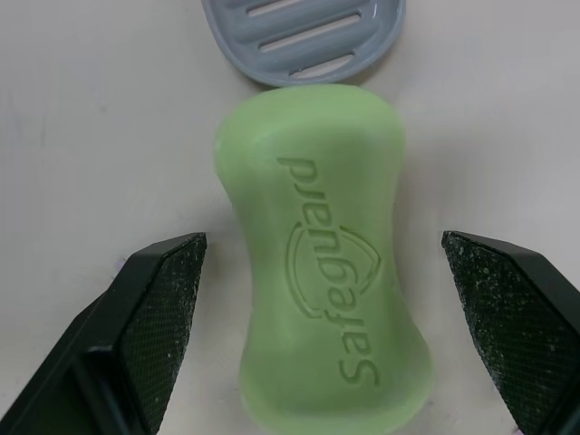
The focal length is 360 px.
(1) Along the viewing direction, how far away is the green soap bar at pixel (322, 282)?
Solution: about 8.0 centimeters
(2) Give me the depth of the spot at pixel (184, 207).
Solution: about 10.4 centimeters
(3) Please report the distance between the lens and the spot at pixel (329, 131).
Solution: about 7.8 centimeters
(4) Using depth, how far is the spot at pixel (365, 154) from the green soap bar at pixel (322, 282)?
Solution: about 3.0 centimeters
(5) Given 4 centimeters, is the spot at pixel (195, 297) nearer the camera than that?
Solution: no
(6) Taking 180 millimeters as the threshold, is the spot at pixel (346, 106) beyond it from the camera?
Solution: no
